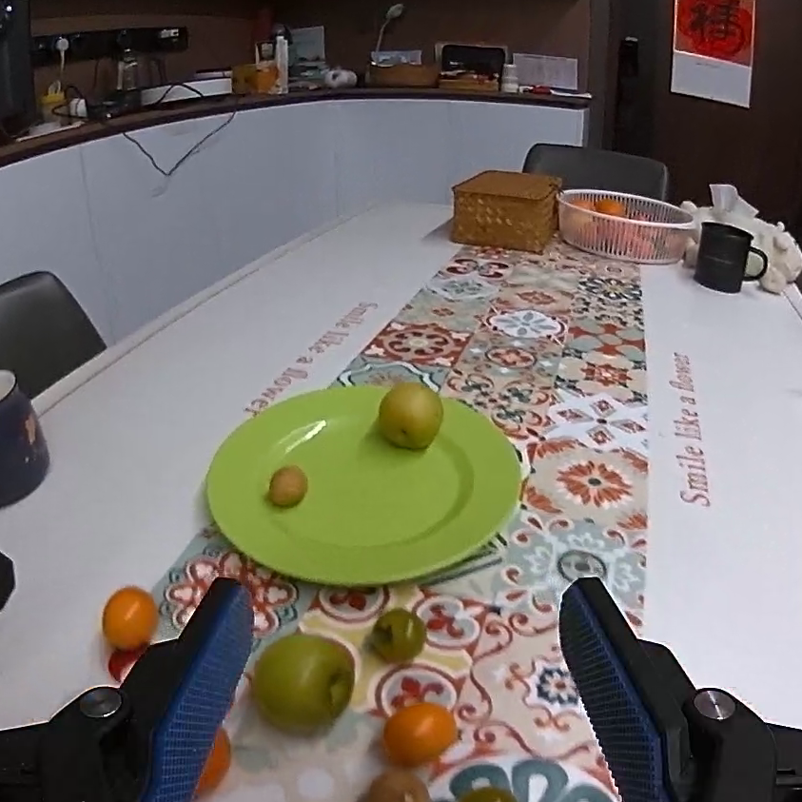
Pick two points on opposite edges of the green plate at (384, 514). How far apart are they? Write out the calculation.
True size ≈ 21.5 cm
Opposite edges: (206, 486), (519, 486)
Size in pixels = 519 - 206 = 313 px
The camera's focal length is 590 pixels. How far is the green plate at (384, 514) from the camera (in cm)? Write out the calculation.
Depth = focal length * true size / size in pixels = 590 * 21.5 / 313 = 40.5 cm
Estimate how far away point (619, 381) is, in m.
0.561
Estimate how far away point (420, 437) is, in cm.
43.6
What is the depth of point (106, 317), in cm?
118.6
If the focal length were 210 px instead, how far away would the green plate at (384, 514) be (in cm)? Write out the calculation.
Depth = focal length * true size / size in pixels = 210 * 21.5 / 313 = 14.4 cm
